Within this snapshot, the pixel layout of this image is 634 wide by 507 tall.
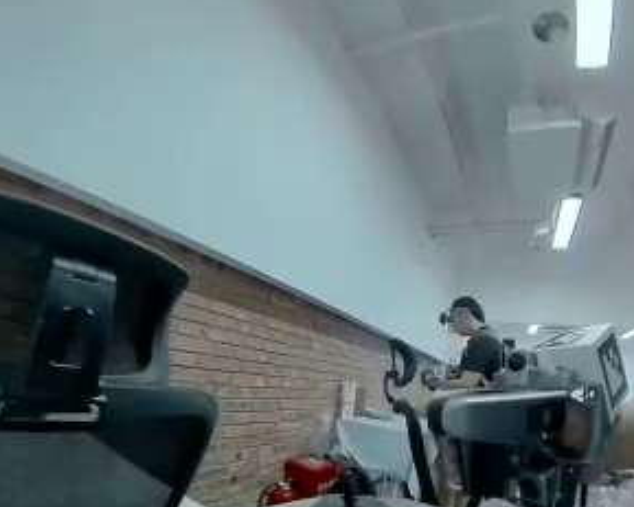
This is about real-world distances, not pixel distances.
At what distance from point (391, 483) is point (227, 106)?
2.18 m

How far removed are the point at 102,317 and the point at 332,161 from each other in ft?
6.13

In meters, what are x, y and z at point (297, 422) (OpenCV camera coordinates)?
(-0.127, 0.952, 1.720)

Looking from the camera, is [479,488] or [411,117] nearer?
[479,488]

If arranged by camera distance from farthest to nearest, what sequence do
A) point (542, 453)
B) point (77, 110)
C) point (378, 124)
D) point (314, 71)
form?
1. point (378, 124)
2. point (314, 71)
3. point (77, 110)
4. point (542, 453)

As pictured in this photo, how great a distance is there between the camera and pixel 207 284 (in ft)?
4.39

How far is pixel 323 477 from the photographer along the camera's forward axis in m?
1.54

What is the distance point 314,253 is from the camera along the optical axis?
1.81 m

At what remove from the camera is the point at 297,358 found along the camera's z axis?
1.79 metres

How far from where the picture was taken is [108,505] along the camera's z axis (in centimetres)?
33.0

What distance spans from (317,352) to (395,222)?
1424 mm

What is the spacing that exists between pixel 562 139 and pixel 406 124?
123.1cm

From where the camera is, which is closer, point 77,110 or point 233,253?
point 77,110

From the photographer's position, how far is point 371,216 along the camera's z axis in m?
2.44

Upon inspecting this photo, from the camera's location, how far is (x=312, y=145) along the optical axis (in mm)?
1851

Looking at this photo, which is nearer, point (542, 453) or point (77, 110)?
point (542, 453)

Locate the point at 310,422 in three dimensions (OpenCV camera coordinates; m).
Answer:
(-0.053, 1.012, 1.824)

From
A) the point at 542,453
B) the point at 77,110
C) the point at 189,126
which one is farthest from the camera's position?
the point at 189,126

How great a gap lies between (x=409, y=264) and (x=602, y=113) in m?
2.00

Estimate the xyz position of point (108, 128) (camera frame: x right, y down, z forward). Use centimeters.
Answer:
(-61.9, -39.6, 93.4)

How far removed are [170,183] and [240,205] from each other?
0.33m

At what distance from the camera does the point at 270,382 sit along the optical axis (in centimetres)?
158.5

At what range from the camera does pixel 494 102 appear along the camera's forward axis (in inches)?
99.30
